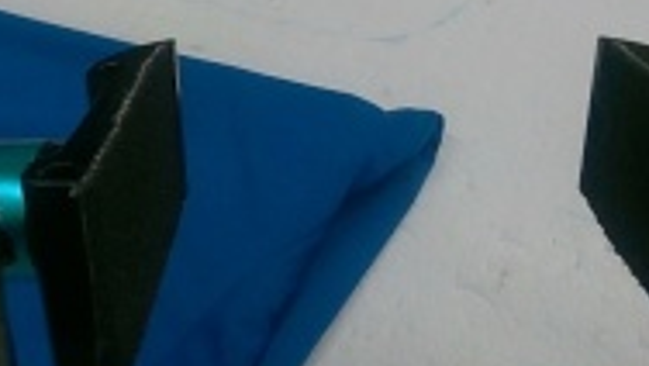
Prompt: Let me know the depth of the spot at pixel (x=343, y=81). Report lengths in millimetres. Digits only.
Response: 263

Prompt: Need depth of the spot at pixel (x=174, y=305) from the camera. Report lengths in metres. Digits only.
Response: 0.204

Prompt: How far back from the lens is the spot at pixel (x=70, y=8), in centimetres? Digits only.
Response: 31.4

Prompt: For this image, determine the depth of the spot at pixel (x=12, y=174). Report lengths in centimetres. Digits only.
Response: 8.0

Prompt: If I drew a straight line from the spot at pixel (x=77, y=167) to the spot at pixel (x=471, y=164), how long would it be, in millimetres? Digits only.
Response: 173

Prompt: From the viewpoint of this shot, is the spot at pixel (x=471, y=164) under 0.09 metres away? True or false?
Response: False

